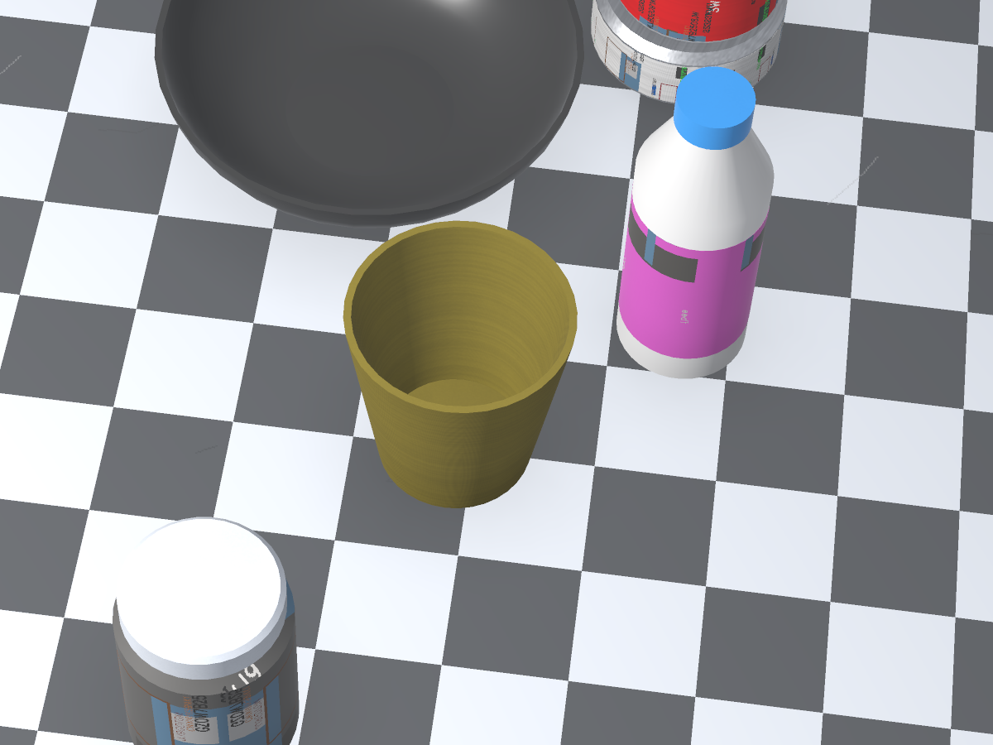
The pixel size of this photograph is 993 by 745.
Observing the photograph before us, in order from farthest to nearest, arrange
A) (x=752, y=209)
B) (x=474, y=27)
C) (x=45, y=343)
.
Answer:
(x=474, y=27) > (x=45, y=343) > (x=752, y=209)

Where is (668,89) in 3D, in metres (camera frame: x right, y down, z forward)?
(0.075, -0.124, 1.284)

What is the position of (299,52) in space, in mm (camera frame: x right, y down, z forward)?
(-87, -142, 1299)

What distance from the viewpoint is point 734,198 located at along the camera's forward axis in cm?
112.4

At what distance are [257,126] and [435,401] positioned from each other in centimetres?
16.1

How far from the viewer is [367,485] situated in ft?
3.875

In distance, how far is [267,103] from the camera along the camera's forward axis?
4.206ft

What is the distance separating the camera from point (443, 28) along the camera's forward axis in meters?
1.306

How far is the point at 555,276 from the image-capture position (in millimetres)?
1131

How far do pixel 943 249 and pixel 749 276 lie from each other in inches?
4.88

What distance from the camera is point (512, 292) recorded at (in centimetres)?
115.9

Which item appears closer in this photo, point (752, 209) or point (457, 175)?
point (752, 209)

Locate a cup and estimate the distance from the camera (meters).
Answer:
(458, 350), 1.193 meters

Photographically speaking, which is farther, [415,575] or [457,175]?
[457,175]

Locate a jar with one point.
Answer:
(206, 637)

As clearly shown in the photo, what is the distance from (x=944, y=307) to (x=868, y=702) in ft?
0.633

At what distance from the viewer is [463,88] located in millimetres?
1291

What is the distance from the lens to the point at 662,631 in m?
1.149

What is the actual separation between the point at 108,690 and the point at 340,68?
318 millimetres
